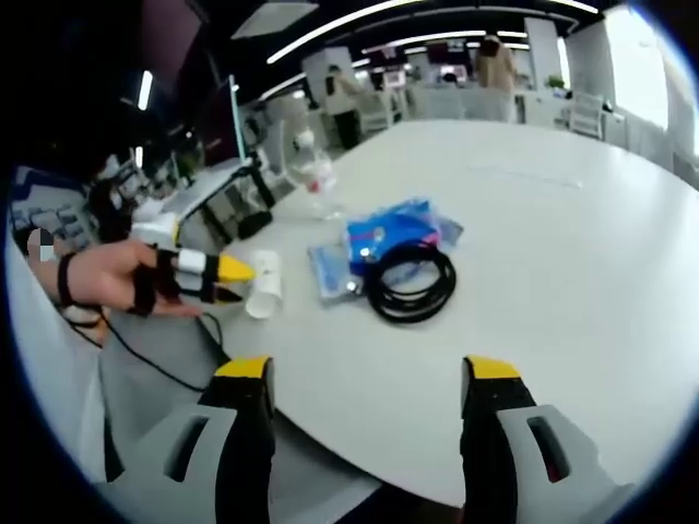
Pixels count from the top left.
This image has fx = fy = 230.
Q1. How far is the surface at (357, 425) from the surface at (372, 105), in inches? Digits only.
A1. 124.1

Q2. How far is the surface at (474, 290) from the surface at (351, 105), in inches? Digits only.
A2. 126.2

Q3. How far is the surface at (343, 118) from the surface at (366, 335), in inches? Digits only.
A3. 128.9

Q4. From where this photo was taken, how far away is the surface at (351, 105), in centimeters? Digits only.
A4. 266.6

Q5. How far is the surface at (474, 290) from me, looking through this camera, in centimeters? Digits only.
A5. 24.5

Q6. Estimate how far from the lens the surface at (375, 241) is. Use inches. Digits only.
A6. 12.7

